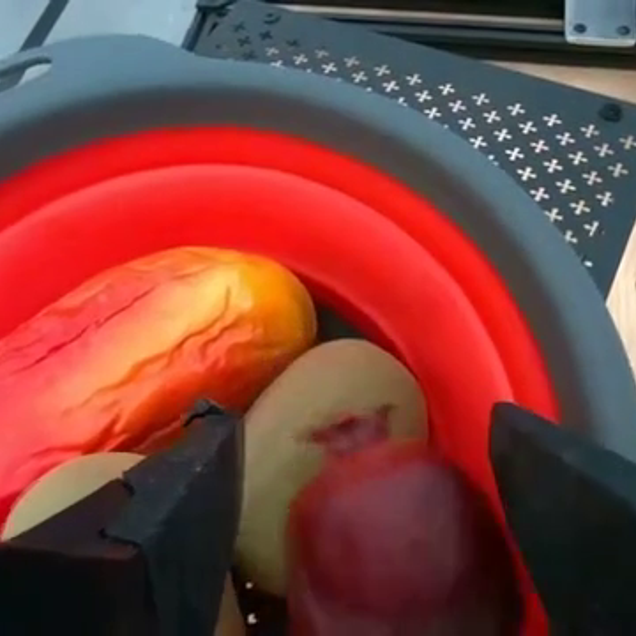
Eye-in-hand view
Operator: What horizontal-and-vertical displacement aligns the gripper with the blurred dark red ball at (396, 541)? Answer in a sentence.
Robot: Adjust 0.004 meters right and 0.009 meters down.
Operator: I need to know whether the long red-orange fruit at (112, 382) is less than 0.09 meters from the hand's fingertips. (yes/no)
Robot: Yes.
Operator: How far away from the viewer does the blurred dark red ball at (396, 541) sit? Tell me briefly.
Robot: 0.092 meters or so.
